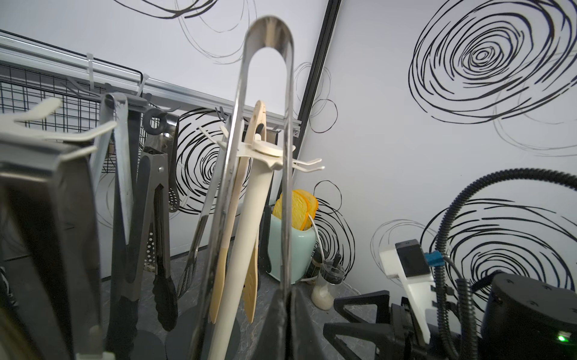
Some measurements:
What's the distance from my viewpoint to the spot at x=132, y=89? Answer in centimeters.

37.1 centimeters

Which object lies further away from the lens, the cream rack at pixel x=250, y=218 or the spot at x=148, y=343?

the spot at x=148, y=343

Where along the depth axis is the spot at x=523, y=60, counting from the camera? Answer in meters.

0.425 meters

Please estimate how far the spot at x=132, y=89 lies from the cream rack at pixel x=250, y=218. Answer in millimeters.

375 millimeters

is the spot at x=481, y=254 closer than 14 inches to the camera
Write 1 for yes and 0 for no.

0

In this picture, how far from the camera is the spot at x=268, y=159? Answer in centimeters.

15.5 centimeters

